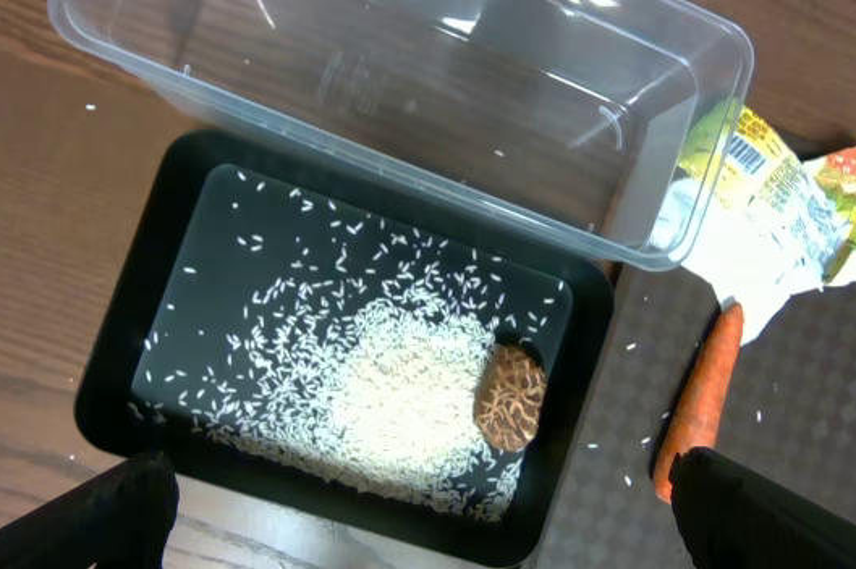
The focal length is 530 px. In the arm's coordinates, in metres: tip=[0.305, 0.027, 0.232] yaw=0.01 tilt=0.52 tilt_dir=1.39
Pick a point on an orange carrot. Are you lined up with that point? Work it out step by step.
Orange carrot: pixel (701, 404)
Spot straight below the gripper: (385, 363)
Gap right in the image ≈ 0.201 m
Gap up in the image ≈ -0.025 m
Image right, in the arm's axes = (cos(yaw), sin(yaw)) = (cos(0.01), sin(0.01)) = (1.000, 0.010)
Image up, in the arm's axes = (-sin(yaw), cos(yaw)) = (-0.010, 1.000)
Move = gap right × image right + gap up × image up = 0.201 × (1.000, 0.010) + (-0.025) × (-0.010, 1.000) = (0.201, -0.023) m
Target = tip + move = (0.305, 0.027) + (0.201, -0.023) = (0.506, 0.004) m
Length of the move = √(0.201² + (-0.023)²) = 0.202 m
Lined up (within 0.02 m)? 0.202 ≥ 0.02, so no
